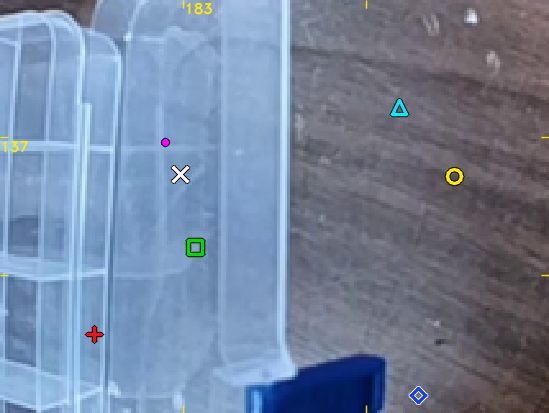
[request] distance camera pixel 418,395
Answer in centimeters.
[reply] 11.3 centimeters.
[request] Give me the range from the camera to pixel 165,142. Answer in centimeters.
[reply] 12.6 centimeters.
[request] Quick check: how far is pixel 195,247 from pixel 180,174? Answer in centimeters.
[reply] 1.3 centimeters.
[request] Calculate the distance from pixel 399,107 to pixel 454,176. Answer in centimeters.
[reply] 1.5 centimeters.
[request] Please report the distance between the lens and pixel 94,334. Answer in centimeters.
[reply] 13.1 centimeters.
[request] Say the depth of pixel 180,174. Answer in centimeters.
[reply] 12.5 centimeters.
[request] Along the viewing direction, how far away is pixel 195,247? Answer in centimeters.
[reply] 12.3 centimeters.
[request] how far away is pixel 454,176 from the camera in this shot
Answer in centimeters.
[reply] 11.1 centimeters.
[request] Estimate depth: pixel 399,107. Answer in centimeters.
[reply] 11.5 centimeters.
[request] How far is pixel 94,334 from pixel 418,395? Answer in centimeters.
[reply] 6.1 centimeters.
